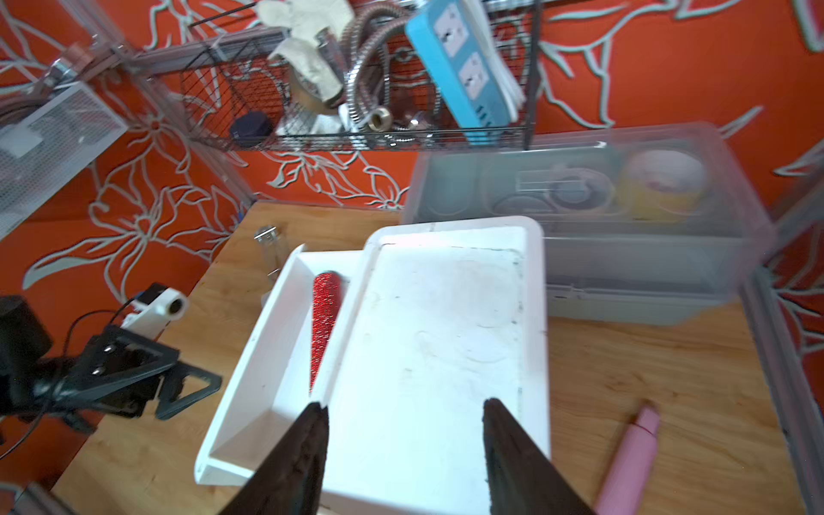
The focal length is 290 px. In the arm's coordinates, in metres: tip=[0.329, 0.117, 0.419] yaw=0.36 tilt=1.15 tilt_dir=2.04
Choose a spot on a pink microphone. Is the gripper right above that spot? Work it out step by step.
Pink microphone: at (633, 476)
Spot straight below the gripper: (457, 462)
Error right in the image ≈ 0.193 m
Error up in the image ≈ 0.001 m
Image right, in the arm's axes = (cos(yaw), sin(yaw)) = (cos(0.36), sin(0.36)) = (0.936, 0.352)
Image up, in the arm's axes = (-sin(yaw), cos(yaw)) = (-0.352, 0.936)
Move = error right × image right + error up × image up = 0.193 × (0.936, 0.352) + 0.001 × (-0.352, 0.936) = (0.180, 0.069) m
New position = tip + move = (0.329, 0.117) + (0.180, 0.069) = (0.509, 0.186) m
Length of the move = √(0.180² + 0.069²) = 0.193 m
Lined up (within 0.02 m)? 0.193 ≥ 0.02, so no
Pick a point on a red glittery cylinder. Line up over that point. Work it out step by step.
Red glittery cylinder: at (327, 281)
Spot straight below the gripper: (457, 462)
Error right in the image ≈ -0.169 m
Error up in the image ≈ 0.205 m
Image right, in the arm's axes = (cos(yaw), sin(yaw)) = (cos(0.36), sin(0.36)) = (0.936, 0.352)
Image up, in the arm's axes = (-sin(yaw), cos(yaw)) = (-0.352, 0.936)
Move = error right × image right + error up × image up = -0.169 × (0.936, 0.352) + 0.205 × (-0.352, 0.936) = (-0.230, 0.132) m
New position = tip + move = (0.329, 0.117) + (-0.230, 0.132) = (0.099, 0.249) m
Length of the move = √((-0.230)² + 0.132²) = 0.265 m
Lined up to begin with (within 0.02 m)? 0.265 ≥ 0.02, so no
